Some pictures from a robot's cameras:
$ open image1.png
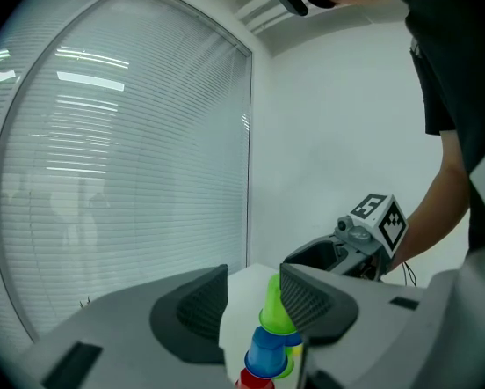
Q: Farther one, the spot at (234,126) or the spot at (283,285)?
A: spot at (234,126)
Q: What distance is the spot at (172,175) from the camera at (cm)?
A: 46.1
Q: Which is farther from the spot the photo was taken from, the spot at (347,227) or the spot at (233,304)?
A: spot at (233,304)
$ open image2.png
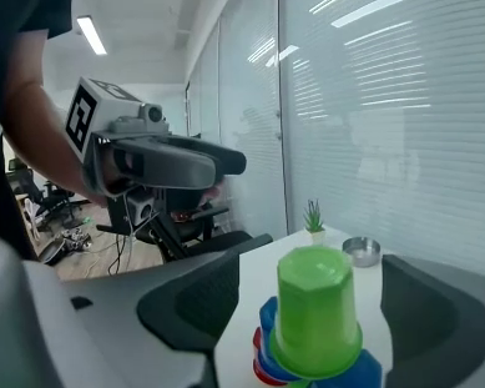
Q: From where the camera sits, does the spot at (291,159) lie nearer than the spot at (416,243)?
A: No.
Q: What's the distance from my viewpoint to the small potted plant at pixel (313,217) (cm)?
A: 49.4
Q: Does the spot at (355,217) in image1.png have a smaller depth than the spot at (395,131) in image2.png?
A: Yes.
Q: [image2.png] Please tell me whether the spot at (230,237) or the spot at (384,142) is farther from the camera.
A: spot at (230,237)
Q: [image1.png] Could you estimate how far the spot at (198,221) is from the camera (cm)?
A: 53.5
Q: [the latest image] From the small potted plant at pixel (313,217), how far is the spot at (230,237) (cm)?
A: 83.7
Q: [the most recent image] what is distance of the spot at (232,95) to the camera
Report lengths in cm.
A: 133.5
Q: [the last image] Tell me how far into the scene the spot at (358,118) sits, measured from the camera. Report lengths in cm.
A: 44.4
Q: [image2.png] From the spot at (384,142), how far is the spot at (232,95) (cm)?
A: 121.6
